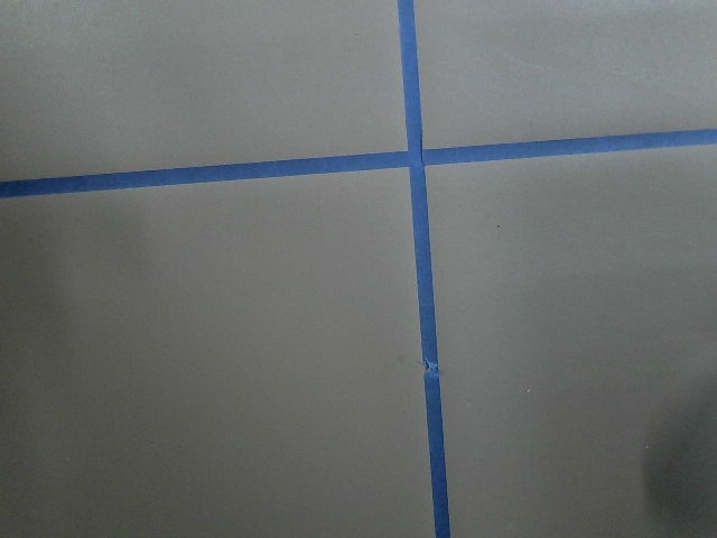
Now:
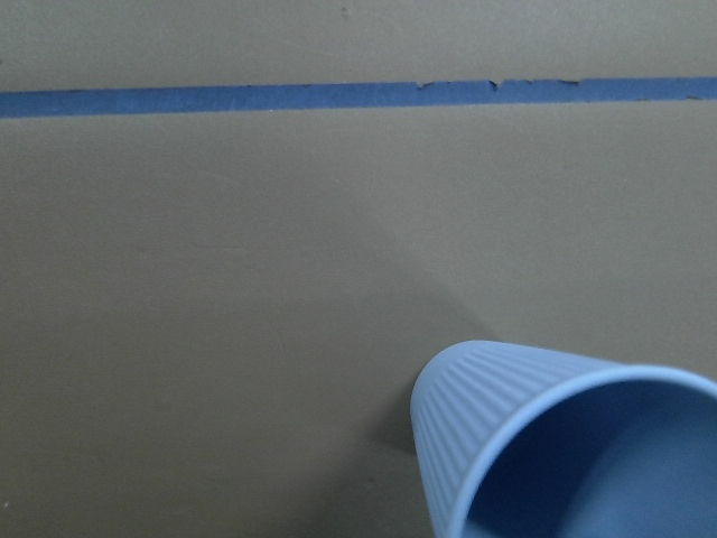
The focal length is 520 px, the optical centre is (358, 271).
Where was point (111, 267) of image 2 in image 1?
[593, 245]
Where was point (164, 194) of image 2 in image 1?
[624, 200]
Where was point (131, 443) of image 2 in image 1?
[602, 353]
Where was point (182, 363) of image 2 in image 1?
[633, 304]
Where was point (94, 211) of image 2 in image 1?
[583, 212]
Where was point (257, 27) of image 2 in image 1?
[681, 95]
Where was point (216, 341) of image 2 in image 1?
[654, 290]
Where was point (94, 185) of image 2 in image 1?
[584, 196]
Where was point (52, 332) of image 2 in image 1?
[557, 286]
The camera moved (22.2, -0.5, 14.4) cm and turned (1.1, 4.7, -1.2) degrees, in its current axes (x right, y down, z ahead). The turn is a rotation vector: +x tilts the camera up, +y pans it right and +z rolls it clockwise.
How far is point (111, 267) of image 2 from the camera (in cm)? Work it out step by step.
Same point in image 1: (593, 245)
Lens distortion: small
Without the rotation = (593, 245) rotated by (-1.1, -4.7, 1.2) degrees = (544, 260)
Disparity in x = 544 - 111 = 433 px
Pixels from centre = 544 - 358 = 186 px
Depth = (focal length * move right - pixels from centre * move ahead) / disparity = (520 * 22.2 - 186 * 14.4) / 433 = (11544 - 2678.4) / 433 = 8865.6 / 433 = 20.5 cm
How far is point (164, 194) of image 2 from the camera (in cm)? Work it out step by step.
Same point in image 1: (624, 200)
Lens distortion: small
Without the rotation = (624, 200) rotated by (-1.1, -4.7, 1.2) degrees = (573, 218)
Disparity in x = 573 - 164 = 409 px
Pixels from centre = 573 - 358 = 215 px
Depth = (focal length * move right - pixels from centre * move ahead) / disparity = (520 * 22.2 - 215 * 14.4) / 409 = (11544 - 3096) / 409 = 8448 / 409 = 20.7 cm
